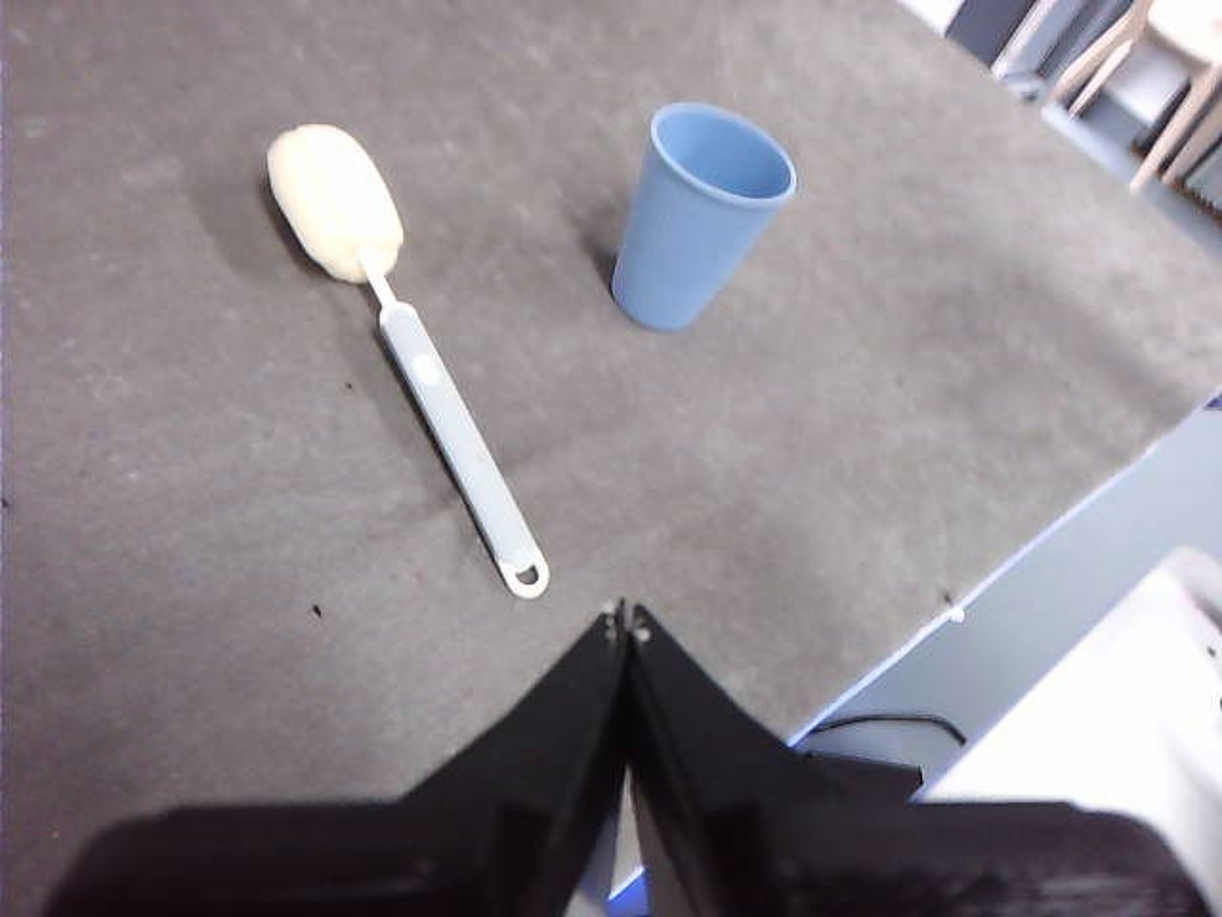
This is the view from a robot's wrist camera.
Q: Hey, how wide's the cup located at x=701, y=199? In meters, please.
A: About 0.069 m, judging by the image.
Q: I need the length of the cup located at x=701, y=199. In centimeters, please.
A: It comes to about 11.9 cm.
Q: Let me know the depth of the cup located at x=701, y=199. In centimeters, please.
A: It's about 43.1 cm away.
